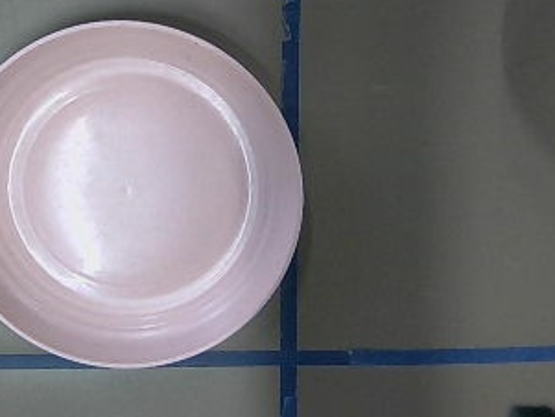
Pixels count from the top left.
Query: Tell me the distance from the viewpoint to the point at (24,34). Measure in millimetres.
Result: 469
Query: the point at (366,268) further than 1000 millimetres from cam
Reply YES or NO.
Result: NO
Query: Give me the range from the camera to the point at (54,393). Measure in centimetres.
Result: 53.4
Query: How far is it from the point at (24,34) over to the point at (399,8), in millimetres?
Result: 213
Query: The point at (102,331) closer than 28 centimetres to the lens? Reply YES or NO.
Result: NO
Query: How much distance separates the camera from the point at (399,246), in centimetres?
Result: 52.6
